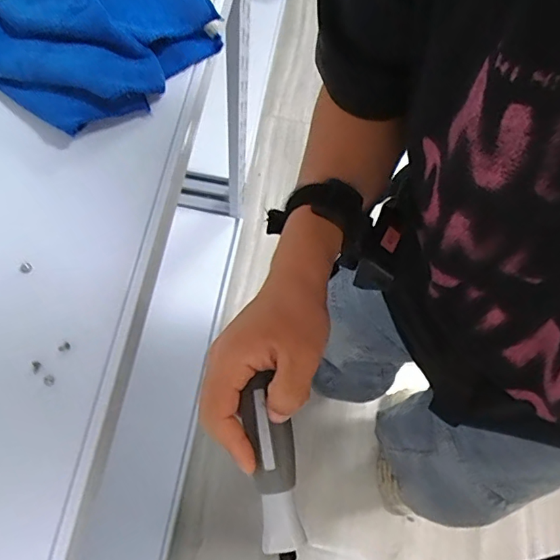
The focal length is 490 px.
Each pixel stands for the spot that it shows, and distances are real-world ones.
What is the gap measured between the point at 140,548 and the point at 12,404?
739 millimetres

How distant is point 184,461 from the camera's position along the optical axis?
1.185 metres

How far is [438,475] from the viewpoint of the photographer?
82.3cm

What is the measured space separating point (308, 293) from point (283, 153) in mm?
1238

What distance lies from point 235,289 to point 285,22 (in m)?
0.896

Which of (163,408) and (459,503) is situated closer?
(459,503)

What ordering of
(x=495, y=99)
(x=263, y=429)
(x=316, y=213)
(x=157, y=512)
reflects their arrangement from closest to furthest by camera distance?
(x=495, y=99) → (x=263, y=429) → (x=316, y=213) → (x=157, y=512)

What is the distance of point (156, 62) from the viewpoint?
1.533ft

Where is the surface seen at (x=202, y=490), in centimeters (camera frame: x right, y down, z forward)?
(-19.0, 51.1, 121.8)

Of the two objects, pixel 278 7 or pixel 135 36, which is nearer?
pixel 135 36

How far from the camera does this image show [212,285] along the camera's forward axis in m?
1.274

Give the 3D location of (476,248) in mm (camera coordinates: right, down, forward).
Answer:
(128, -21, 321)

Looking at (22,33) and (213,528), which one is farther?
(213,528)

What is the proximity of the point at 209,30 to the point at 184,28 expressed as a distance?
29 mm

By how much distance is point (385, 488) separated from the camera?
1208 millimetres

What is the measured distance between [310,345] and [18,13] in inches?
16.62

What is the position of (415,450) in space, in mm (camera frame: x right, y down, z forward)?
(247, 311, 924)

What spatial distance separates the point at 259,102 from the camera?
1489 millimetres

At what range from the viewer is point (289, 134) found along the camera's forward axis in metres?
1.498

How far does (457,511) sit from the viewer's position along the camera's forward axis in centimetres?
77.7

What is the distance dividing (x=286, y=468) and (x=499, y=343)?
0.185 meters

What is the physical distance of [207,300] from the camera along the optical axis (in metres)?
1.270

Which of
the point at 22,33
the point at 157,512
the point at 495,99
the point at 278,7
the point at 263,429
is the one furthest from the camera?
the point at 278,7
